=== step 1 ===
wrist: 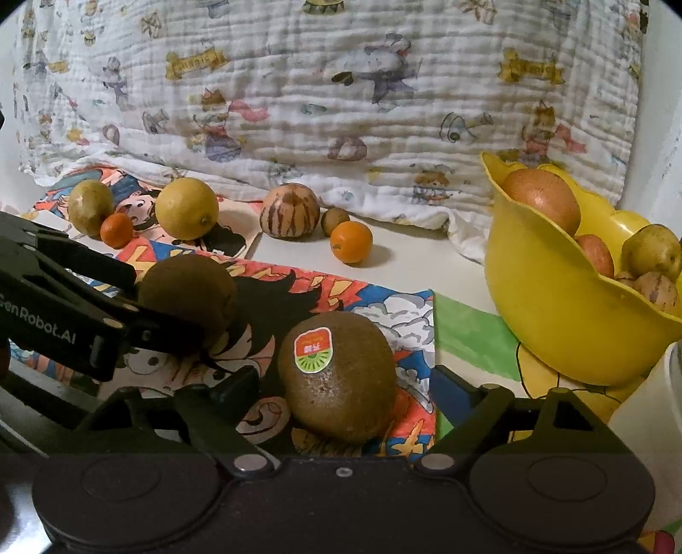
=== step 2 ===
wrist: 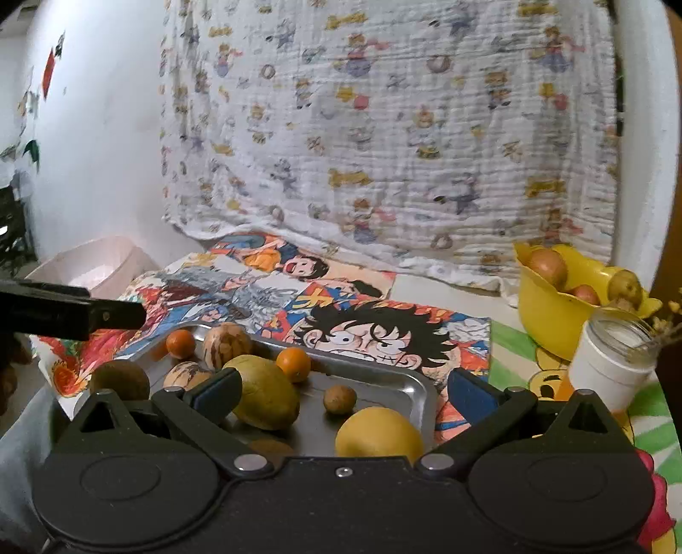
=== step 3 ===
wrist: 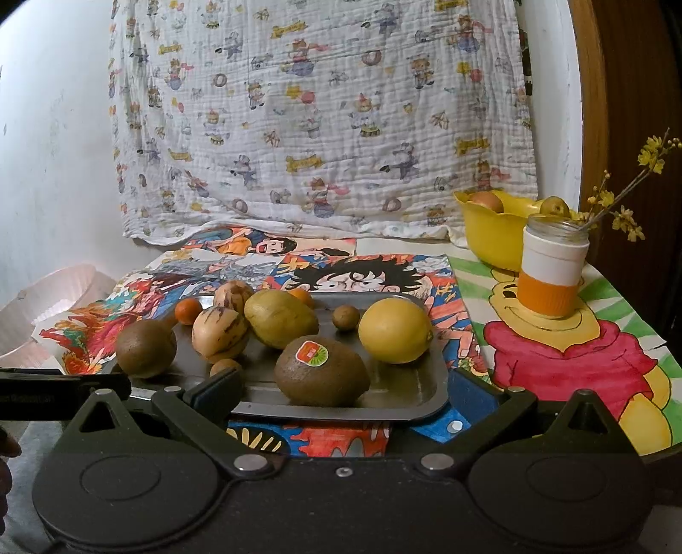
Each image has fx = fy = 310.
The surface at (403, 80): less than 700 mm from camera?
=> yep
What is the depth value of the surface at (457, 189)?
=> 538 mm, roughly.
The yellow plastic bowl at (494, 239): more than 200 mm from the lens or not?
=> yep
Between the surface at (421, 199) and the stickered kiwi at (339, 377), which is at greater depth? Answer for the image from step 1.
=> It's the surface at (421, 199).
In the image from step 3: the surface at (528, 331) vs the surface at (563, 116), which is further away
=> I think the surface at (563, 116).
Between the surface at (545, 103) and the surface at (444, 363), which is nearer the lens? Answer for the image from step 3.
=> It's the surface at (444, 363).
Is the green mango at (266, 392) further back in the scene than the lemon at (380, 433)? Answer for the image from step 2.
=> yep
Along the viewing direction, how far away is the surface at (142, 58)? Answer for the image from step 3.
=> It's roughly 517 mm from the lens.
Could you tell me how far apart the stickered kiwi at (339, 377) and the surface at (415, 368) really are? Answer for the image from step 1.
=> It comes to 61 mm.
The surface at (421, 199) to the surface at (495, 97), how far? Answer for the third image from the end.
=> roughly 125 mm
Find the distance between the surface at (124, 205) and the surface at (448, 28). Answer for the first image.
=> About 369 mm.
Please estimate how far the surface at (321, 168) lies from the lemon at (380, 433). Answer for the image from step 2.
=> It comes to 441 mm.
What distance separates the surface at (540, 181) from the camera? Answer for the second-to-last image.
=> Roughly 380 mm.
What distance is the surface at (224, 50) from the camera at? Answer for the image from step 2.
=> The camera is 501 mm from the surface at (224, 50).
